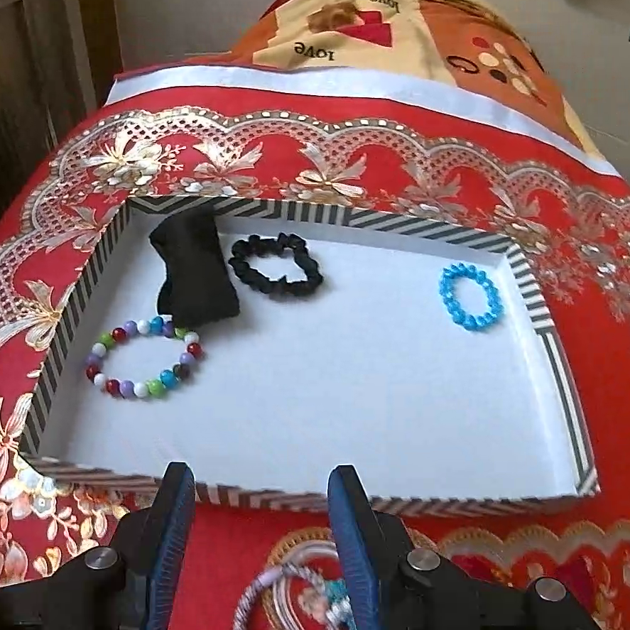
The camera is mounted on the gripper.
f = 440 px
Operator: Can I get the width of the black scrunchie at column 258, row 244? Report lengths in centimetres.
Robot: Approximately 6.6cm.
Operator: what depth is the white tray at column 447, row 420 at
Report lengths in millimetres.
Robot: Estimated at 261mm.
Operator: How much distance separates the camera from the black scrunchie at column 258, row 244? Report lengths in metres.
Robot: 0.328m.
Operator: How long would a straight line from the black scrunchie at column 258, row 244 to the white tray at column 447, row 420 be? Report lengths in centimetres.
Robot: Around 19.0cm.
